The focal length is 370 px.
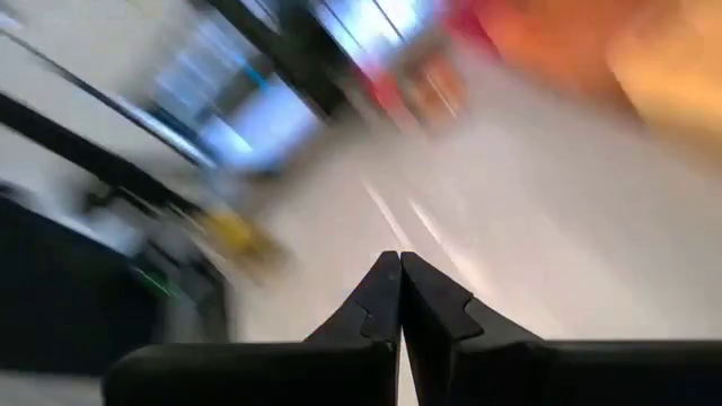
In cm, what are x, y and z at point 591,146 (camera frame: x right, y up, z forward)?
(23.8, 6.1, 38.4)

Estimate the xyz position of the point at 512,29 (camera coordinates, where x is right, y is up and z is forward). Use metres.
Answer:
(0.206, 0.246, 0.513)

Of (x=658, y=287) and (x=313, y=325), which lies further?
(x=313, y=325)

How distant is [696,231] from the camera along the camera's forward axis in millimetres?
295

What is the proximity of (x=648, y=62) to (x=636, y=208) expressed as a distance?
141 millimetres

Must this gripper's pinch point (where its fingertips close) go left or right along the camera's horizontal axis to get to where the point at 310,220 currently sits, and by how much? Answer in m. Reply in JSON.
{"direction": "left", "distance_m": 0.105}

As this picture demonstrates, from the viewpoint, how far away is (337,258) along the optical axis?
0.531m

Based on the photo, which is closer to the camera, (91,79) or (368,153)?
(368,153)

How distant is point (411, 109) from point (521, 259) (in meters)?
0.324

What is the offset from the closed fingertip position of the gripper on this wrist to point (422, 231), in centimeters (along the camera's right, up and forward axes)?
(6.0, -1.7, 35.5)

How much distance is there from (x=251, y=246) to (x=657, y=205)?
0.552m

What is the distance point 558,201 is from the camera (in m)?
0.376

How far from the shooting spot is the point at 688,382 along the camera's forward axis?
3.5 centimetres

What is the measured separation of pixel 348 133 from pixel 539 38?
0.341m

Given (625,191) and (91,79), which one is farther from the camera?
(91,79)

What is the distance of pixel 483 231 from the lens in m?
0.412

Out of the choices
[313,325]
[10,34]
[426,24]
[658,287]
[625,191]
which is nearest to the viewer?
[658,287]

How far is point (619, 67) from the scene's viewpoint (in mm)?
329

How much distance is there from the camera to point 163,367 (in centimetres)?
3.5

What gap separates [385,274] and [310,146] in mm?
678

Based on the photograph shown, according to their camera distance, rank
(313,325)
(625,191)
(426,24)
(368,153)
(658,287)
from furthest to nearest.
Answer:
(426,24), (368,153), (313,325), (625,191), (658,287)

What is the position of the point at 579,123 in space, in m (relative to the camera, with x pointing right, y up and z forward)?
(0.238, 0.090, 0.407)

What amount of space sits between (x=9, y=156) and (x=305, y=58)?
6.708ft

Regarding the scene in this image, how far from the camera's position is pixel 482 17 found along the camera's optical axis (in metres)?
0.525

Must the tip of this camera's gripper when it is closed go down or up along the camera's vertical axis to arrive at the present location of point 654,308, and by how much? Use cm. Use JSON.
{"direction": "down", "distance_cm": 6.5}

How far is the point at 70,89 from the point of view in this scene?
199.1 centimetres

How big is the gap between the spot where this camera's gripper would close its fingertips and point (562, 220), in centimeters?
31.6
